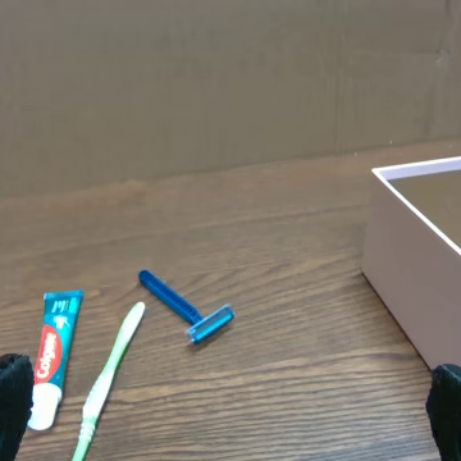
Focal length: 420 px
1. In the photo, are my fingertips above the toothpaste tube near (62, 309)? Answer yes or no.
No.
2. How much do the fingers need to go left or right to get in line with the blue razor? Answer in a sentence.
Laterally, the blue razor lies away from the gripper tips by 0.015 m to the left.
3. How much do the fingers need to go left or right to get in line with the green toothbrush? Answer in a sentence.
Laterally, the green toothbrush lies away from the gripper tips by 0.092 m to the left.
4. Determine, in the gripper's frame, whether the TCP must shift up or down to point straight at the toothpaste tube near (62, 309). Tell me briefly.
Go down.
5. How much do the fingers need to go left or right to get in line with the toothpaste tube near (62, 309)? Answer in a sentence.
Laterally, the toothpaste tube lies away from the gripper tips by 0.144 m to the left.
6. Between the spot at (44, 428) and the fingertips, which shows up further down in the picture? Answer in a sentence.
The spot at (44, 428) is further down in the picture.
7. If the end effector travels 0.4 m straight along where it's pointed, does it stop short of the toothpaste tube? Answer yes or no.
no
